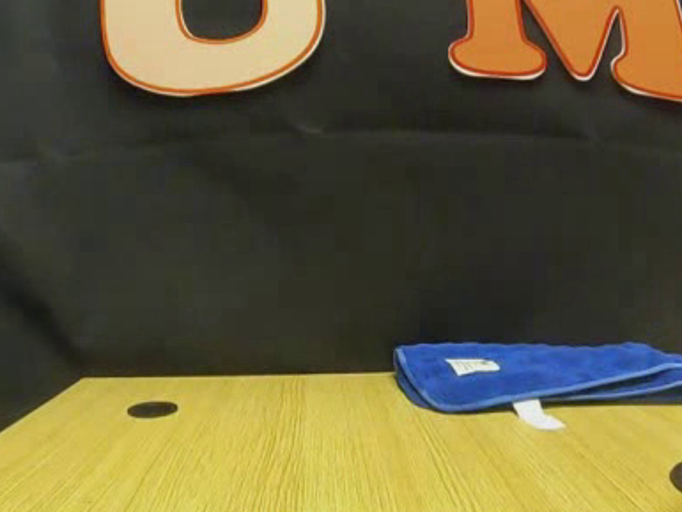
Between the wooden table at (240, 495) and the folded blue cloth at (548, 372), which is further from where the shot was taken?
the folded blue cloth
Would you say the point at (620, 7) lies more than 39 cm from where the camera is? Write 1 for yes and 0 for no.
1
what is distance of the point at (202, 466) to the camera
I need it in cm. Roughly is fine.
41 cm
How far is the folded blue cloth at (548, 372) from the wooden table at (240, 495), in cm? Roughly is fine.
39 cm
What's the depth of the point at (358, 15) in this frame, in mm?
635 mm
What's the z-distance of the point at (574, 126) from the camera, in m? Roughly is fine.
0.64 m
